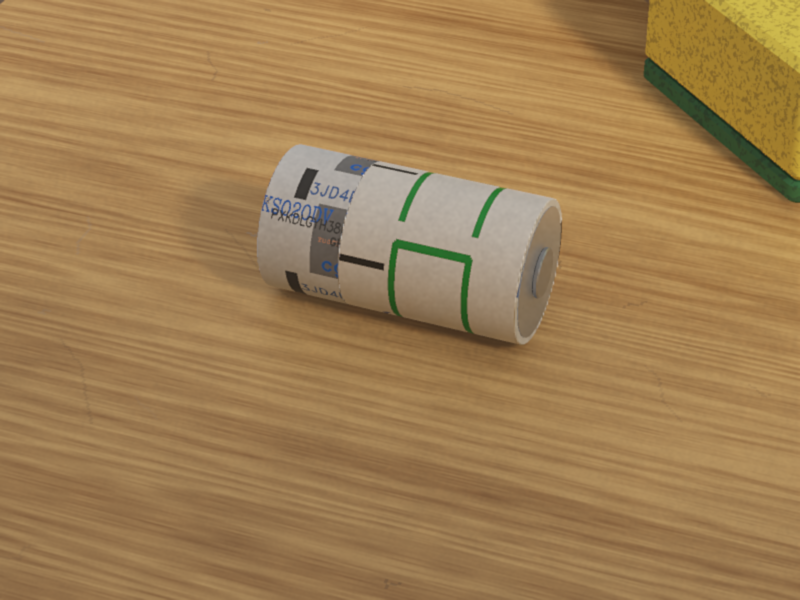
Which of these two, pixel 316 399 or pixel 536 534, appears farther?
pixel 316 399

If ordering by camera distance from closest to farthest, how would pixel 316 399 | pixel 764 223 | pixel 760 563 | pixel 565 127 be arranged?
pixel 760 563
pixel 316 399
pixel 764 223
pixel 565 127

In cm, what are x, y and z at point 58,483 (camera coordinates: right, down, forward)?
(-7.0, 3.7, 44.7)

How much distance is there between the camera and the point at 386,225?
0.48 meters

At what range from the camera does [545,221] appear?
477 millimetres

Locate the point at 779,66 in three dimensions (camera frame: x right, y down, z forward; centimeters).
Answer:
(9.1, -5.6, 52.4)

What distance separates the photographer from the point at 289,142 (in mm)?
558

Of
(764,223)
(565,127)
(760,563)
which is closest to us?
(760,563)

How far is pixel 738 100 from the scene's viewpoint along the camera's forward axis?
0.54 meters

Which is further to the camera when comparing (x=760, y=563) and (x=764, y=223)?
(x=764, y=223)

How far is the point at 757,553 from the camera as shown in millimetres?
432

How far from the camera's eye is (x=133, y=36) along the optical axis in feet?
1.98

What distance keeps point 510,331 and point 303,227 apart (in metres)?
0.05

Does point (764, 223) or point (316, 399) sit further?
point (764, 223)

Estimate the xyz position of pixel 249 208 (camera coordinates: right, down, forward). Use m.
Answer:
(-0.037, -0.022, 0.532)

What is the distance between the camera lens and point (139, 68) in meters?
0.59

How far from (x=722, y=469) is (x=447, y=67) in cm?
17.7

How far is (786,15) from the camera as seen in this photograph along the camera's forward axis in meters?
0.54

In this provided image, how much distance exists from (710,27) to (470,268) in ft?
0.38

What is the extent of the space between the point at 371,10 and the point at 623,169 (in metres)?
0.10

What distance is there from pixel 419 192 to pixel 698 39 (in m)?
0.11

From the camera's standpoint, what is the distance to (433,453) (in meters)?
0.46
